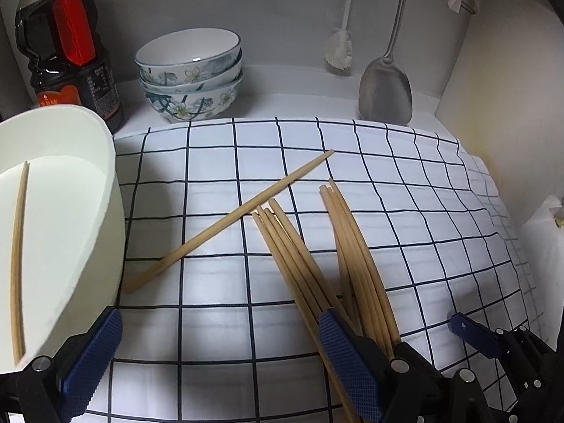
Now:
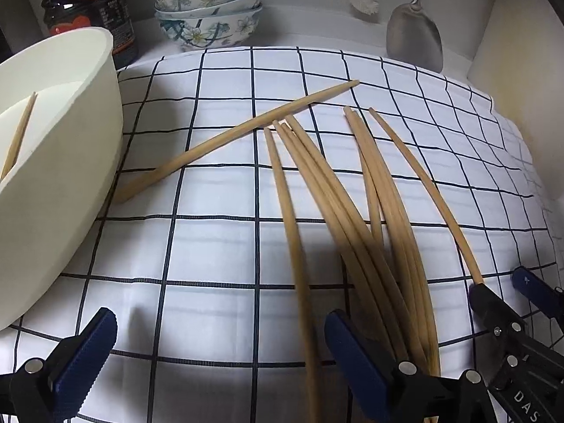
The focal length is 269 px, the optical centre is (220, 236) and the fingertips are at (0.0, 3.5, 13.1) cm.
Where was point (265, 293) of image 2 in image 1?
[261, 364]
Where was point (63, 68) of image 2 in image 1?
[55, 141]
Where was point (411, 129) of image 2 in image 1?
[380, 194]
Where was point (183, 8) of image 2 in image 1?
[170, 83]
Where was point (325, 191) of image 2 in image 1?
[303, 272]
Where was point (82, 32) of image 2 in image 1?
[75, 112]
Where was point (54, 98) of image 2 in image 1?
[49, 172]
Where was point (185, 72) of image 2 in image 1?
[173, 150]
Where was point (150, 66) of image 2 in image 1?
[138, 139]
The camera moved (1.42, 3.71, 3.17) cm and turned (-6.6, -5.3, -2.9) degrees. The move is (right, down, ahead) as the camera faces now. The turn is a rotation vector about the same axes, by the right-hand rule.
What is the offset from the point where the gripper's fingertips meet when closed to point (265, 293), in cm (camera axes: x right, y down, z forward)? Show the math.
Same point in image 1: (261, 364)
Lens distortion: too large to triangulate
Depth by eye ≈ 13.0 cm
Right of the camera = (x − centre x) × depth ÷ focal length = (265 − 220) × 13.0 ÷ 269 = 2.2 cm
Down from the camera = (y − centre y) × depth ÷ focal length = (293 − 236) × 13.0 ÷ 269 = 2.8 cm
Offset = (right, down, depth) − fingertips = (2.2, 2.8, 13.0) − (0.0, 3.5, 13.1) = (2.2, -0.7, -0.1) cm
If I closed now, would that point be between the fingertips? maybe
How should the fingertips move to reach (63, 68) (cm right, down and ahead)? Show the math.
Same point in image 1: (55, 141)
Lens distortion: too large to triangulate
Depth by eye ≈ 19.7 cm
Right of the camera ≈ -16.0 cm
Down from the camera ≈ -16.9 cm
Offset = (right, down, depth) − fingertips = (-16.0, -16.9, 19.7) − (0.0, 3.5, 13.1) = (-16.0, -20.4, 6.6) cm
If I closed now, would that point be between the fingertips? no
